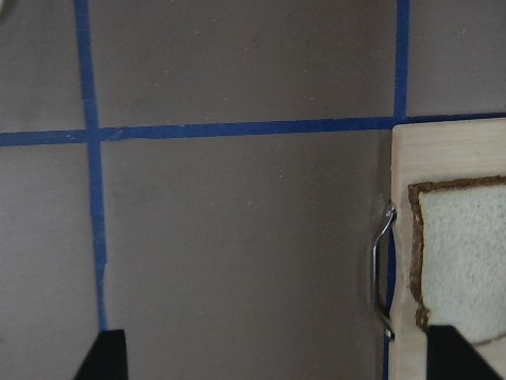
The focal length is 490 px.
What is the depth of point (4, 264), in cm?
38.3
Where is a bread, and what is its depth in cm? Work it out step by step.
Location: (478, 227)
Edge pixels: (477, 179), (479, 342)
Span in pixels = √((479 − 477)² + (342 − 179)²) = 163 px
Real span ≈ 13.5 cm
Depth = focal length × real span ÷ span in pixels = 490 × 13.5 ÷ 163 = 40.6 cm
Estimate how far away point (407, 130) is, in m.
0.379
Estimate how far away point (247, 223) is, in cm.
39.3
